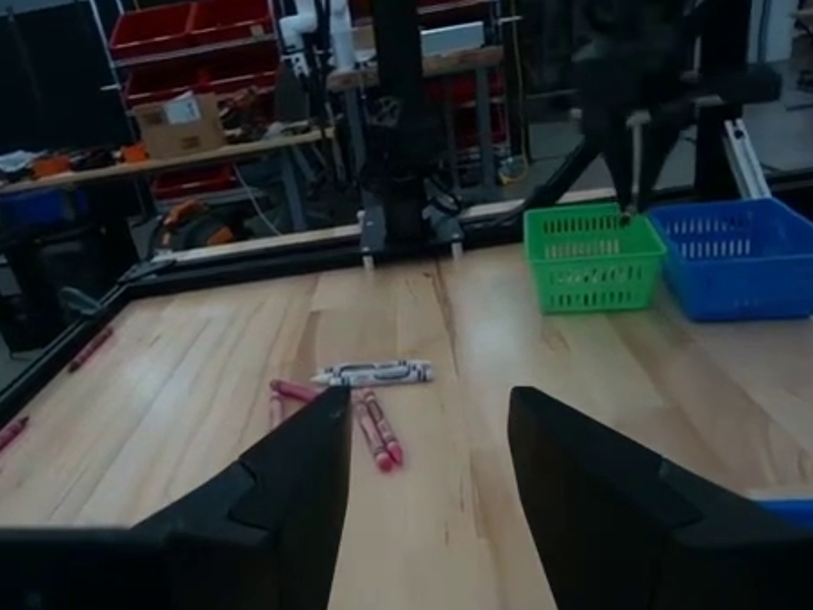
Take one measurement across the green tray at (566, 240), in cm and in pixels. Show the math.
Actual span ≈ 10.7 cm
Edge pixels: (528, 261), (664, 253)
Span in pixels = √((664 - 528)² + (261 - 253)²) = 136 px
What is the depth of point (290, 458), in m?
0.074
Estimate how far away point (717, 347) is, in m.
0.427
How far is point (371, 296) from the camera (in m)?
0.620
